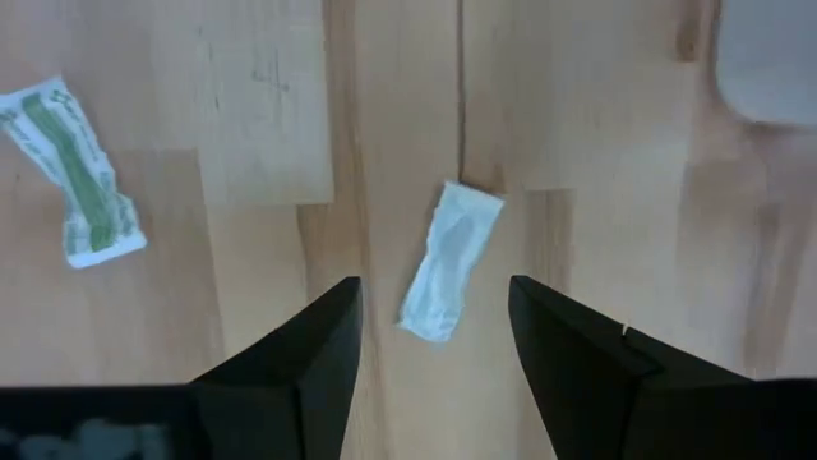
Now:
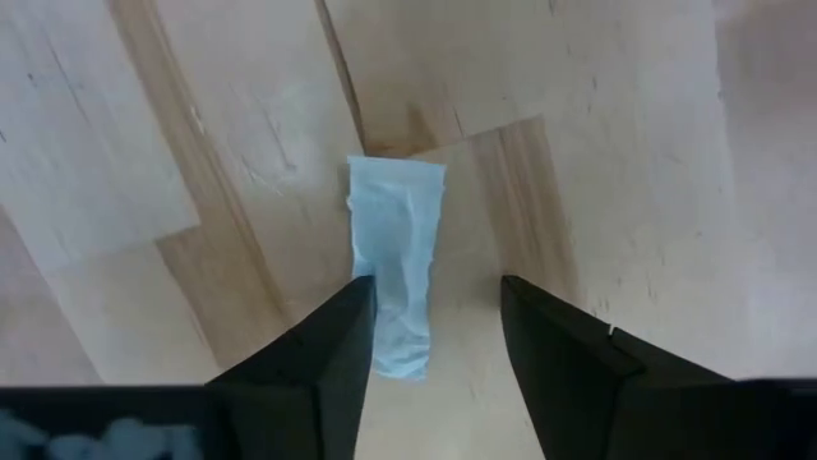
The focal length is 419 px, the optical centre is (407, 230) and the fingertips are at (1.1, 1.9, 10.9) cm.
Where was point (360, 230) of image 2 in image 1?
[436, 231]
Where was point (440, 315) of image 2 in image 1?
[470, 300]
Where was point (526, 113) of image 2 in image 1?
[565, 185]
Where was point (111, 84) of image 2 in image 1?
[306, 95]
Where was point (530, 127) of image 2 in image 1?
[566, 195]
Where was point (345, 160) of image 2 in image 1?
[443, 183]
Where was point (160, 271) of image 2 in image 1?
[291, 227]
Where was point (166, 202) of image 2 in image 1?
[314, 182]
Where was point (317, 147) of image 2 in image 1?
[428, 170]
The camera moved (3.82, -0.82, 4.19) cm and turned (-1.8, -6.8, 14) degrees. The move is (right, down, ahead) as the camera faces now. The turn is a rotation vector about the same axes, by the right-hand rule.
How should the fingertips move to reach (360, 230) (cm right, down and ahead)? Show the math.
Same point in image 1: (436, 231)
Lens distortion: small
Corrected for the turn = (436, 231) rotated by (1.8, 6.8, -14) degrees = (484, 205)
Shift in x = 484 - 360 = 124 px
Pixels from centre = 484 - 407 = 77 px
Depth = (focal length * move right - pixels from centre * move ahead) / shift = (419 * 3.82 - 77 * 4.19) / 124 = (1600.58 - 322.63) / 124 = 1277.95 / 124 = 10.3 cm
Right of the camera = (x - centre x) * depth / focal length = (360 - 407) * 10.3 / 419 = -1.2 cm
Down from the camera = (y - centre y) * depth / focal length = (230 - 230) * 10.3 / 419 = 0.0 cm
Offset = (right, down, depth) - fingertips = (-1.2, 0.0, 10.3) - (1.1, 1.9, 10.9) = (-2.3, -1.9, -0.6) cm
If I closed now, would that point be between the fingertips? no
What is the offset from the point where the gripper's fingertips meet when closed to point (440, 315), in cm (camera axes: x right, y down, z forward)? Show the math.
Same point in image 1: (470, 300)
Lens distortion: small
Corrected for the turn = (470, 300) rotated by (1.8, 6.8, -14) degrees = (535, 265)
Shift in x = 535 - 440 = 95 px
Pixels from centre = 535 - 407 = 128 px
Depth = (focal length * move right - pixels from centre * move ahead) / shift = (419 * 3.82 - 128 * 4.19) / 95 = (1600.58 - 536.32) / 95 = 1064.26 / 95 = 11.2 cm
Right of the camera = (x - centre x) * depth / focal length = (440 - 407) * 11.2 / 419 = 0.9 cm
Down from the camera = (y - centre y) * depth / focal length = (315 - 230) * 11.2 / 419 = 2.3 cm
Offset = (right, down, depth) - fingertips = (0.9, 2.3, 11.2) - (1.1, 1.9, 10.9) = (-0.2, 0.4, 0.3) cm
If I closed now, would that point be between the fingertips? yes
